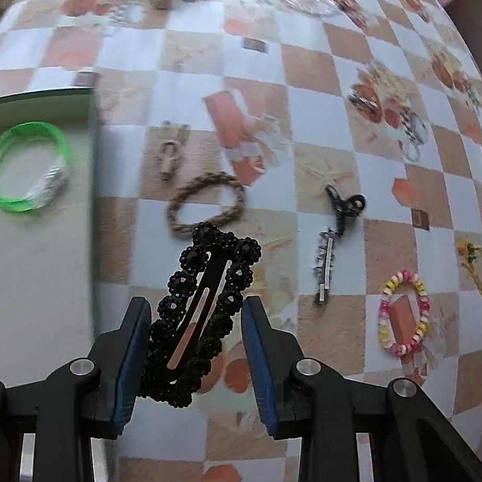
Operator: If the robot picked up the black beaded hair clip at 193,312 and set it down at the beige clip at 173,135, would the object move farther from the camera or closer to the camera?
Robot: Farther
Operator: Does the black beaded hair clip at 193,312 measure more than 0.012m in width?
Robot: Yes
Operator: To get to the black beaded hair clip at 193,312, does the beige clip at 173,135 need to travel up or down in the frame?
Robot: Down
